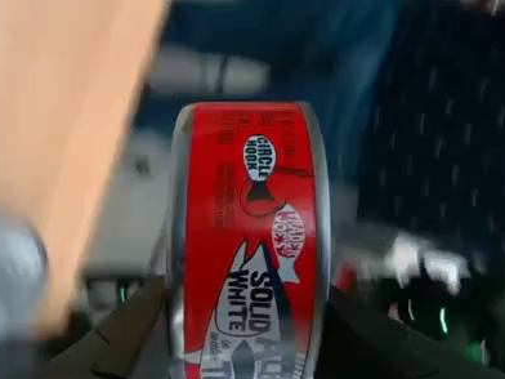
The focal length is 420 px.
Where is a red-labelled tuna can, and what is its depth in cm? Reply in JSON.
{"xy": [250, 248], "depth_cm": 8.5}
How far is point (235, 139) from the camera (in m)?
0.094
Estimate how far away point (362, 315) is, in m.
0.080
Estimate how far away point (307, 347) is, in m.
0.088
